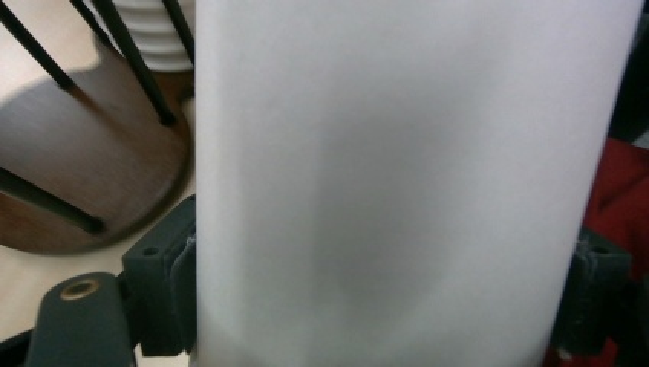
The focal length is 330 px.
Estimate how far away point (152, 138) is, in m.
0.175
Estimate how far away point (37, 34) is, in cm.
21.4
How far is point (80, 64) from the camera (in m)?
0.206
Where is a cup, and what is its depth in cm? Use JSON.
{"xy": [412, 176], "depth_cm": 4.5}
